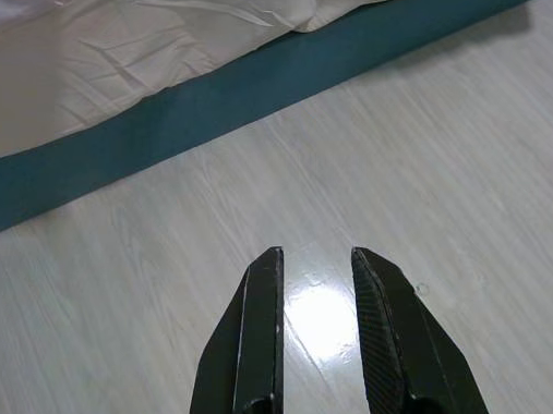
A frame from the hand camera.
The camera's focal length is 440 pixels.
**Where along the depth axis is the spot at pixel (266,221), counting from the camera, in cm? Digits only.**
82.8

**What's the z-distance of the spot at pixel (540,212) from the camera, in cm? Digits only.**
86.2

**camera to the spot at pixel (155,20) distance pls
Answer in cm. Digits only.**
57.4

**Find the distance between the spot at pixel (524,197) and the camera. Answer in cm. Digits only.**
87.3

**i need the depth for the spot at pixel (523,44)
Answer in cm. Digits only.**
103.6

